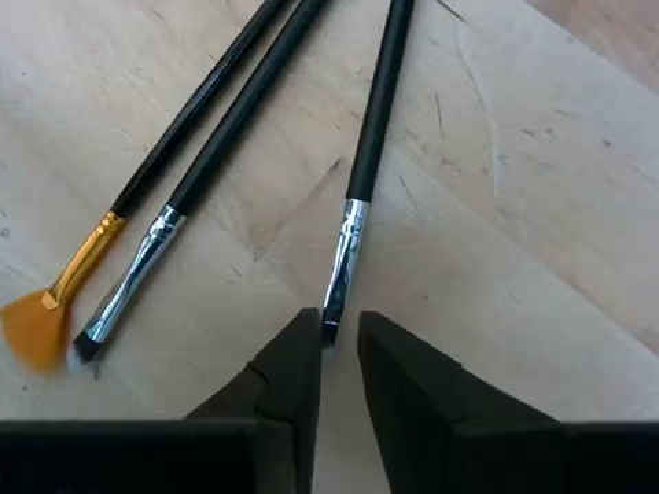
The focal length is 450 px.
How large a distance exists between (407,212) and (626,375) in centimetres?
6.4

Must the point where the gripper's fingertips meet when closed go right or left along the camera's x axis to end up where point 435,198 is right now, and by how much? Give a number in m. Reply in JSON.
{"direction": "right", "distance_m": 0.024}

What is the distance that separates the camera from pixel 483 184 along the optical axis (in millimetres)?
112

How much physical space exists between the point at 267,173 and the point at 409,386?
68 mm

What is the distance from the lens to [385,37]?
113 mm

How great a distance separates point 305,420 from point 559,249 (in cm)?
7.6

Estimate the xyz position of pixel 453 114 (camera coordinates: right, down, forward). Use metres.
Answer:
(0.031, -0.033, 0.114)

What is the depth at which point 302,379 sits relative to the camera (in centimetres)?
7.0

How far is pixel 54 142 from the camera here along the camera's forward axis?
123mm

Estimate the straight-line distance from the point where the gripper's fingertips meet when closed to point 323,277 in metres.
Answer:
0.01

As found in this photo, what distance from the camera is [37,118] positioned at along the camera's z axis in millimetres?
124

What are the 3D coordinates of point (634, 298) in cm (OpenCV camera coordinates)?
(7.2, 1.2, 10.8)

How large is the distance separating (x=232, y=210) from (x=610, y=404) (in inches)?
4.07

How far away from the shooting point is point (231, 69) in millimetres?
117

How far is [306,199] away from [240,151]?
0.02m

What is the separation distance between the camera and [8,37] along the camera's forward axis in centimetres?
12.6

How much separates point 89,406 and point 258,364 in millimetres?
74

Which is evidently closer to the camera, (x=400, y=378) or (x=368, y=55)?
(x=400, y=378)

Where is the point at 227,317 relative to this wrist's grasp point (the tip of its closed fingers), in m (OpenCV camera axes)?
(-0.030, -0.001, 0.006)

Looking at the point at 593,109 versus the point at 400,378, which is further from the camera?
the point at 593,109

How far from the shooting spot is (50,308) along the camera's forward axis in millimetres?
118

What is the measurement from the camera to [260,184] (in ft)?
0.38

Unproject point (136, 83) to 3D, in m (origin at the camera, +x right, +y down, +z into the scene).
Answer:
(-0.054, -0.046, 0.121)

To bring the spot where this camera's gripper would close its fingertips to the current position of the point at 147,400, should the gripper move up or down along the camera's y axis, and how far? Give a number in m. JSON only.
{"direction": "down", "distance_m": 0.022}
